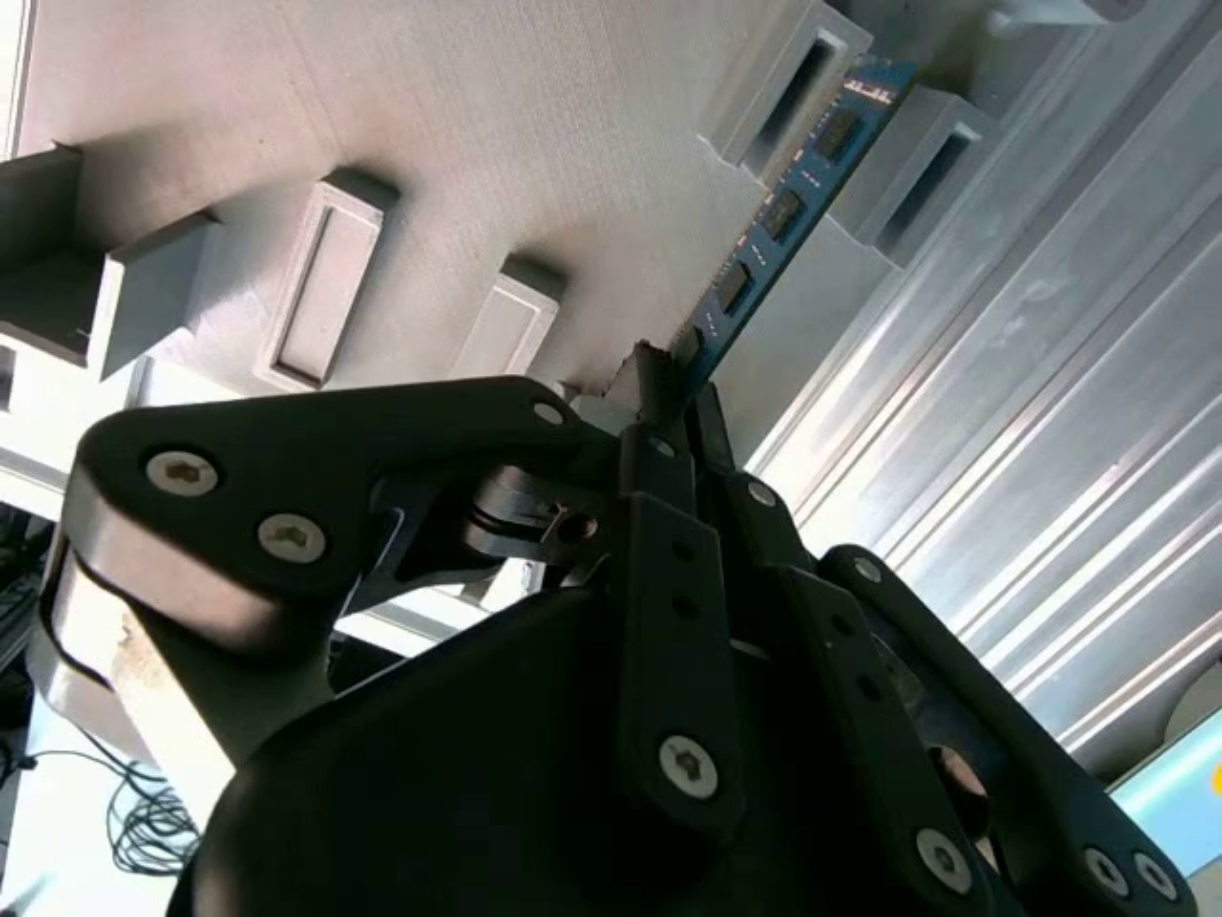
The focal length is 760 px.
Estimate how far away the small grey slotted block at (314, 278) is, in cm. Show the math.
Actual span ≈ 1.8 cm
Opposite edges: (289, 268), (358, 295)
Span in pixels = √((358 - 289)² + (295 - 268)²) = 74 px
Distance from the camera = focal length · actual span / span in pixels = 760 · 1.8 / 74 = 18.5 cm
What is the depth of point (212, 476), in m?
0.079
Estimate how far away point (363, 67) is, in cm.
17.4
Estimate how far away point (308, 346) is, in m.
0.202
